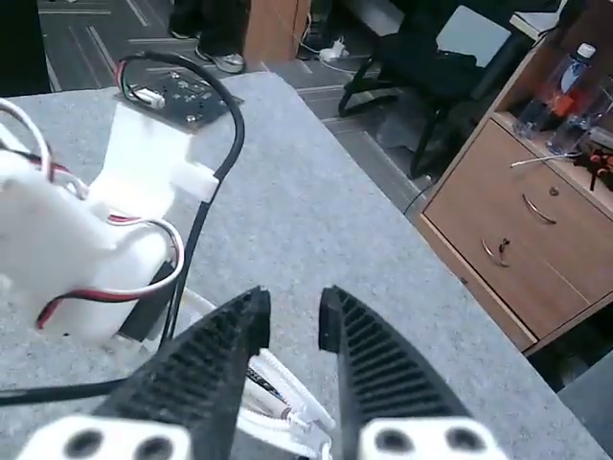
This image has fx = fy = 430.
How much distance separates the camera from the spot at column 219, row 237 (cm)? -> 48.0 cm.
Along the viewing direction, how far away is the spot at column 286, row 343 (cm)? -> 42.3 cm.
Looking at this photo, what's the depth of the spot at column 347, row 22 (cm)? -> 223.3 cm.
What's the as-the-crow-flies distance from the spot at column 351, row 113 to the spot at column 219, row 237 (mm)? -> 1430 mm.
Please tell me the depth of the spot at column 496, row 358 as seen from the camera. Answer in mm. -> 480 mm.
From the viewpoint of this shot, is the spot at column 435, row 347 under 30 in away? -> Yes.
